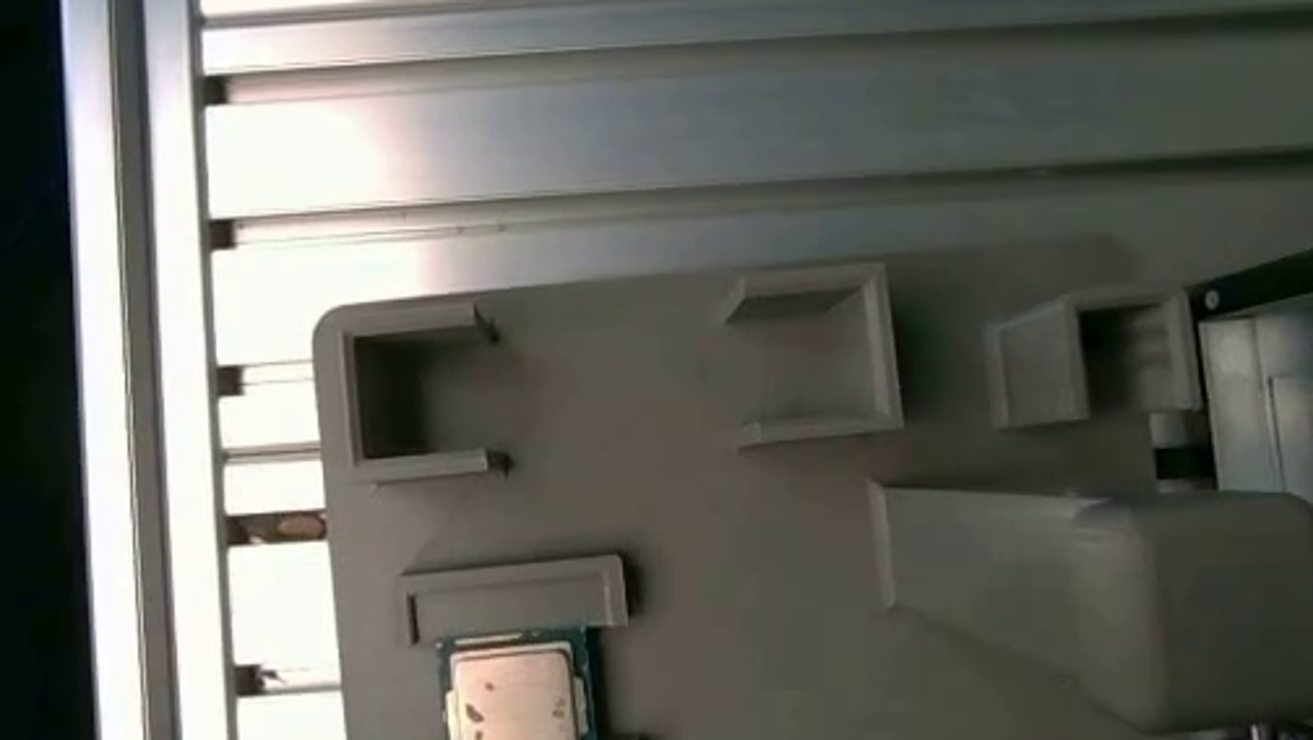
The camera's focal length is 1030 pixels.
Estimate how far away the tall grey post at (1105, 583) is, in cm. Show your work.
True span ≈ 2.8 cm
Opposite edges: (1103, 703), (1107, 498)
Span in the image = √((1107 - 1103)² + (703 - 498)²) = 205 px
Depth = focal length × true span / span in the image = 1030 × 2.8 / 205 = 14.1 cm
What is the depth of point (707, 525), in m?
0.27
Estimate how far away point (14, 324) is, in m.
1.08
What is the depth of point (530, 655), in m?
0.25
